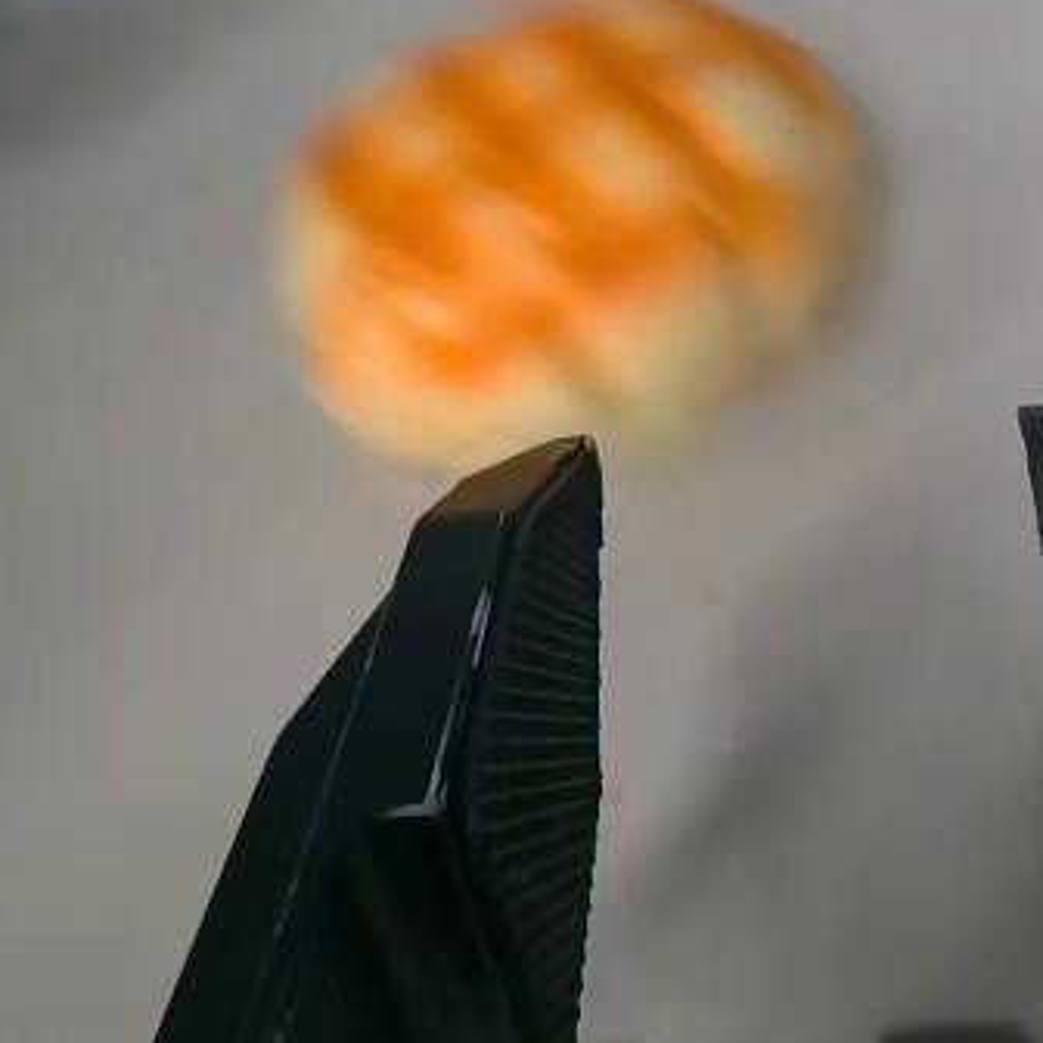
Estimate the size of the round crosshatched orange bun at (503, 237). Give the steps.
True size: about 9.1 cm
Edges: (283, 282), (858, 167)
Size in the image = sqrt((858 - 283)^2 + (282 - 167)^2) = 586 px
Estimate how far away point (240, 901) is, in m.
0.060
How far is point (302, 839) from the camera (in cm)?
6.1
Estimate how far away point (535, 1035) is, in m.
0.069
